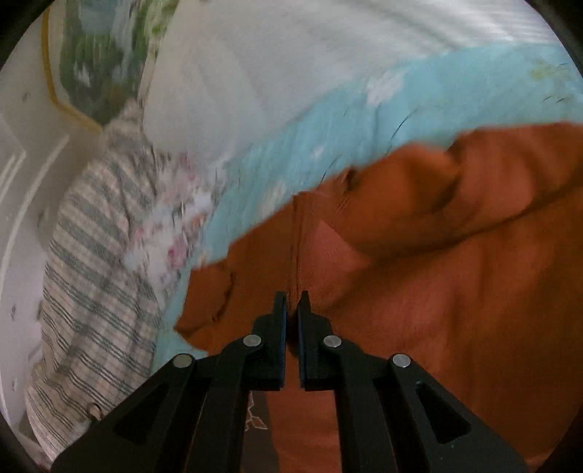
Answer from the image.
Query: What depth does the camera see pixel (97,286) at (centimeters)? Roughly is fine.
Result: 46 cm.
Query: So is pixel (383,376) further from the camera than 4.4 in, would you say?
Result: No.
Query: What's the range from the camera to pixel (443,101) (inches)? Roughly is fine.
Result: 7 in.
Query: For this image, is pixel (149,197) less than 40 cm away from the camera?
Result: No.
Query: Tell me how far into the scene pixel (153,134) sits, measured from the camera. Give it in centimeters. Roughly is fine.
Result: 57 cm.
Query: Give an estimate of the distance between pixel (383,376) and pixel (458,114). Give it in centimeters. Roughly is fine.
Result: 26 cm.
